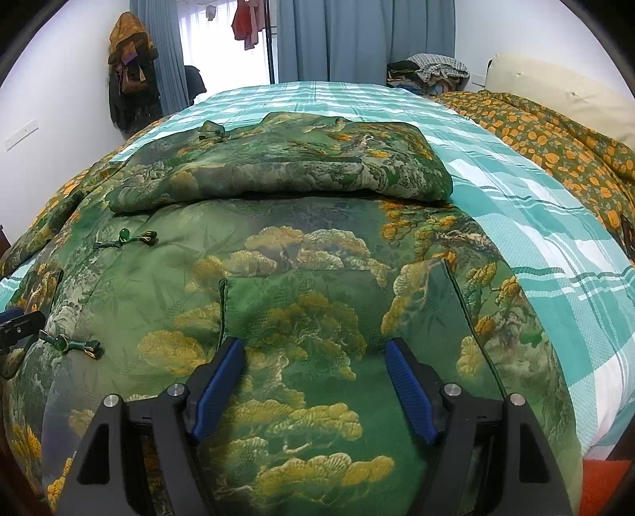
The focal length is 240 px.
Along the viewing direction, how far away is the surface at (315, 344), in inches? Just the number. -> 4.4
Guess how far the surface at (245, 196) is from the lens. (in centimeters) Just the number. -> 19.5
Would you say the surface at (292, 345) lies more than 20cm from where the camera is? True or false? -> False.
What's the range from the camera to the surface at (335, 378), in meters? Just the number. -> 0.101
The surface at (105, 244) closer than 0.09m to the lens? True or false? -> False.
